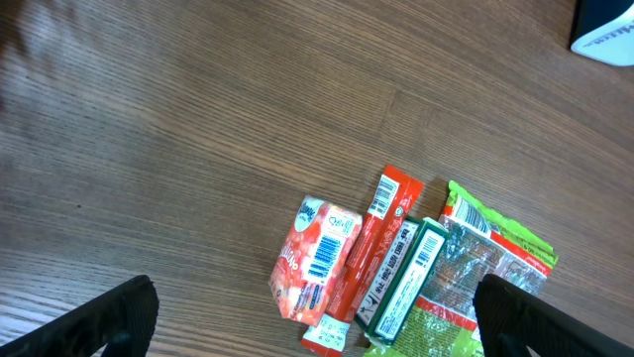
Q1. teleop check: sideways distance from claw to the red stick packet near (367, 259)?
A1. right: 3.8 cm

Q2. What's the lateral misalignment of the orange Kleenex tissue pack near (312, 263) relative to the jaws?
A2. left: 0.2 cm

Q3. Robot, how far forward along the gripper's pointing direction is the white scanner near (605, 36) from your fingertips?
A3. roughly 23.0 cm

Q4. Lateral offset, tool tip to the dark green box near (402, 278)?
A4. right: 6.1 cm

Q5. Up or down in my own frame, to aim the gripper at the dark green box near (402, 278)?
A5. down

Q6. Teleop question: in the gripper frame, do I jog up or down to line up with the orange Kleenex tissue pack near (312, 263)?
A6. down

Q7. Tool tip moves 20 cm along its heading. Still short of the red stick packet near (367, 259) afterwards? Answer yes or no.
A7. no

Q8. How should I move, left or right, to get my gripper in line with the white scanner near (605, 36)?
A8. right

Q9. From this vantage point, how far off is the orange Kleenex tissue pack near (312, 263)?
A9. roughly 19.0 cm

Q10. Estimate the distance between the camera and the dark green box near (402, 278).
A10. roughly 22.9 cm

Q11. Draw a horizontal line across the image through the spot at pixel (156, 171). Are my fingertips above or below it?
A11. below

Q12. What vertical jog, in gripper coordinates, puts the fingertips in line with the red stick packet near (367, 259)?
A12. down: 9.1 cm

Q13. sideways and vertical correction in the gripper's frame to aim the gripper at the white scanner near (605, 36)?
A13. right: 24.7 cm, up: 6.2 cm

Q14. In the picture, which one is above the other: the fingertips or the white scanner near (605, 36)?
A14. the white scanner near (605, 36)

